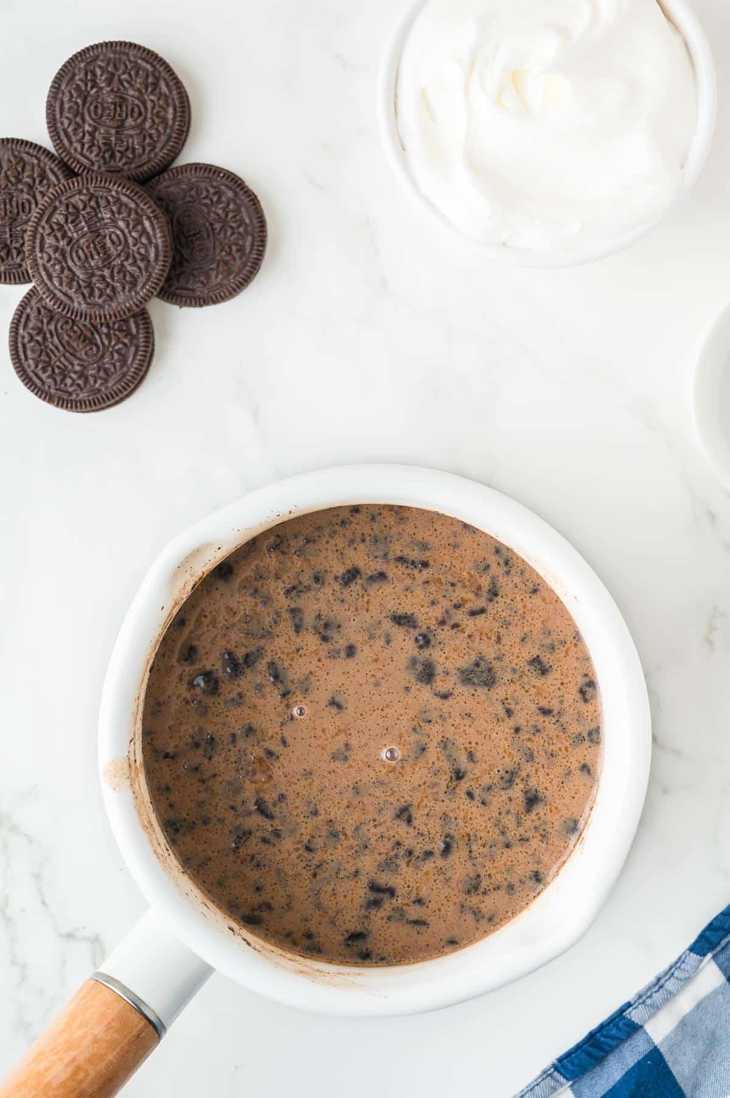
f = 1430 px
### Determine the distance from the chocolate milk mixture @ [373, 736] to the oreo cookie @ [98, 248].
They're about 17.5 cm apart.

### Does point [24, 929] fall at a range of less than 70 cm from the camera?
Yep.

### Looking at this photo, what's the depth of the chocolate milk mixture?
That's 45.3 cm.

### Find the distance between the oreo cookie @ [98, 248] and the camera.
About 44.2 cm from the camera.

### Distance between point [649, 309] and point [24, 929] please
Looks like 28.7 cm.

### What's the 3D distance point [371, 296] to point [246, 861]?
18.5 cm

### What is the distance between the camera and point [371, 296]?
Its depth is about 45.2 cm.

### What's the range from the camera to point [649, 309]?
44.7 cm from the camera.

